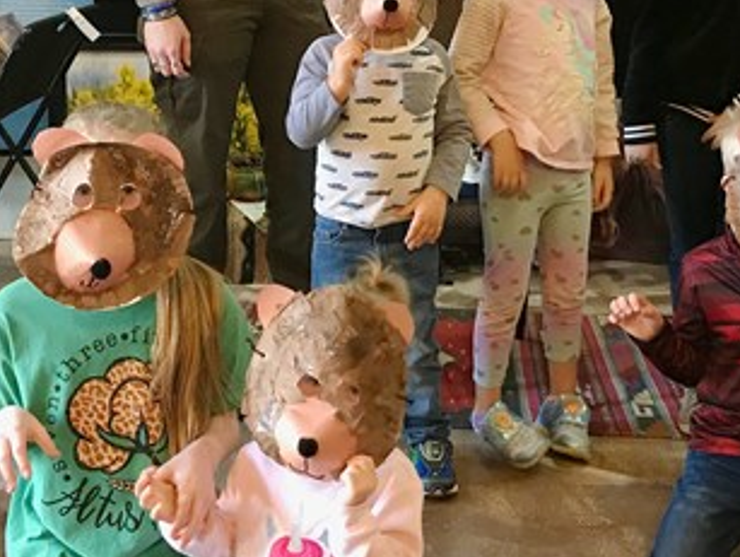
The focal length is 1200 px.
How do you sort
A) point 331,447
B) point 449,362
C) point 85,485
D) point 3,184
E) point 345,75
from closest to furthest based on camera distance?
point 331,447
point 85,485
point 345,75
point 449,362
point 3,184

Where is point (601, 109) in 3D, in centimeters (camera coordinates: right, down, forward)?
(44, -32, 227)

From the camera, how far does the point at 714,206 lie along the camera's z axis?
229cm

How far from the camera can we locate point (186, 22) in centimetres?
223

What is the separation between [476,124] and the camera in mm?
2109

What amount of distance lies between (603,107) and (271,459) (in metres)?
1.21

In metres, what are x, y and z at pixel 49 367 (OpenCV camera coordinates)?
(-0.37, 0.10, 1.39)

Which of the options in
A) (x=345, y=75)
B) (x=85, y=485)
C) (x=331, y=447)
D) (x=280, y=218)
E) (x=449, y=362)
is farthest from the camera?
(x=449, y=362)

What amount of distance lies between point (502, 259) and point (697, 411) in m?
0.47

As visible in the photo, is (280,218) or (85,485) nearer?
(85,485)

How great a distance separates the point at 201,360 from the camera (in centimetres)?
141

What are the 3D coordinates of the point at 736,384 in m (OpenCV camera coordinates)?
(0.56, 0.16, 1.89)

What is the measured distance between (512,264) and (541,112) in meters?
0.29

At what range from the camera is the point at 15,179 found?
4063 mm

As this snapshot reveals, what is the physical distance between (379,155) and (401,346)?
0.74m

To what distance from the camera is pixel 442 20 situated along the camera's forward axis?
11.3 ft

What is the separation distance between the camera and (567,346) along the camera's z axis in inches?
94.1

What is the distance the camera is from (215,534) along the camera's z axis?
1373 mm

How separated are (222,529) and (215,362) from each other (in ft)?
0.62

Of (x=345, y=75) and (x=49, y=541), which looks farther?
(x=345, y=75)

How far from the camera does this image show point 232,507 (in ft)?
4.41

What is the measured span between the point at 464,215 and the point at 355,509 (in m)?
2.15
